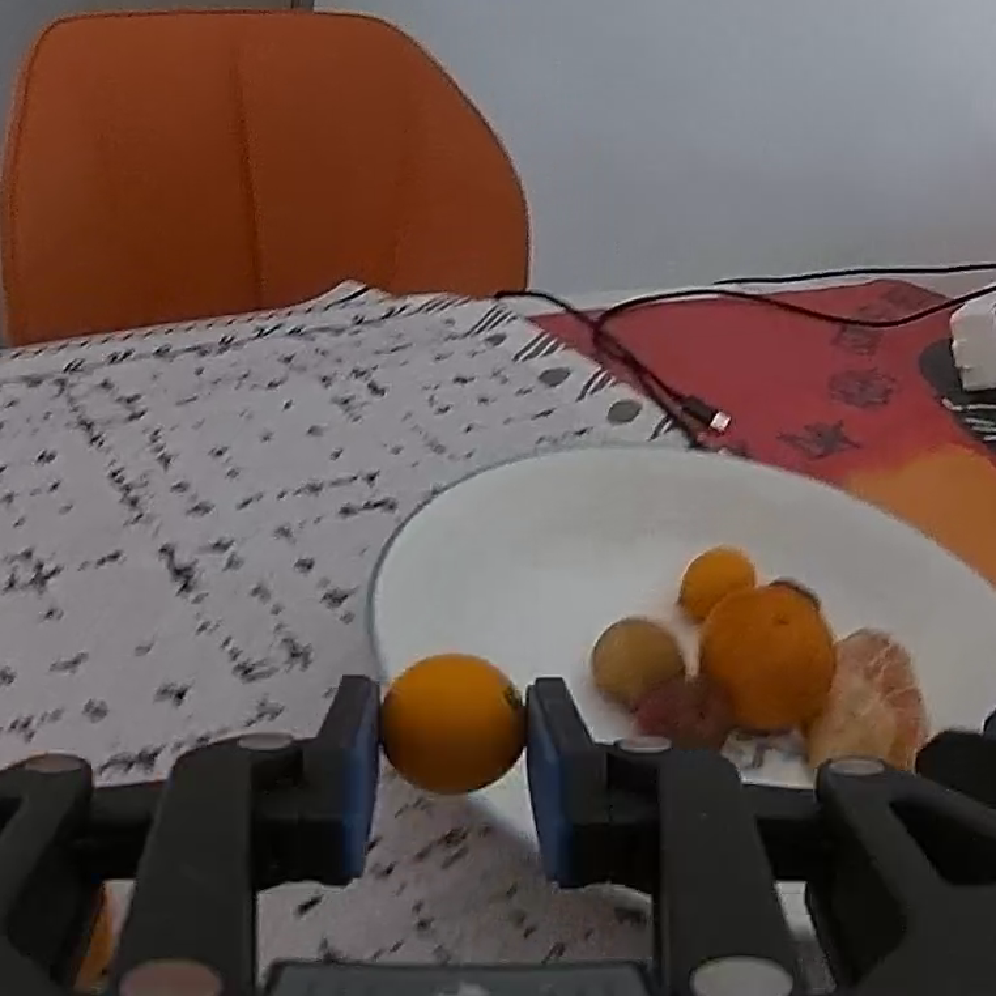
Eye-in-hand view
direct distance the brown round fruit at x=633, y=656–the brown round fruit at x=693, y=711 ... 3 centimetres
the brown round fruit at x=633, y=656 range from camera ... 27 centimetres
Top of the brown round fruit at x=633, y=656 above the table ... 3 centimetres
